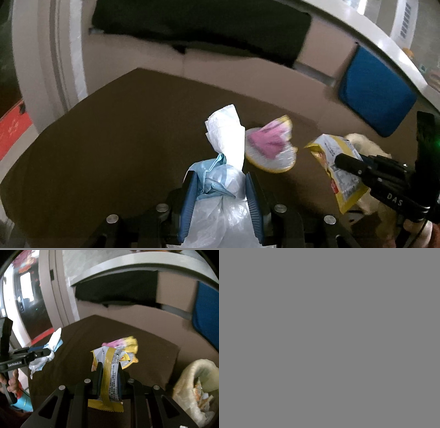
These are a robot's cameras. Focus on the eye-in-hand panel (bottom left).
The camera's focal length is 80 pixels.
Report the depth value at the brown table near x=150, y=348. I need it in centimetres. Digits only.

27.2

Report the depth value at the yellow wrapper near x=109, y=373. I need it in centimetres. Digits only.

9.8

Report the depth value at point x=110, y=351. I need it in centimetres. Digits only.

12.3

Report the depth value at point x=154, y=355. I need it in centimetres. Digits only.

24.6

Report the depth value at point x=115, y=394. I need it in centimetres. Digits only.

8.2

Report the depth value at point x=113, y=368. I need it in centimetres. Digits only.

10.1

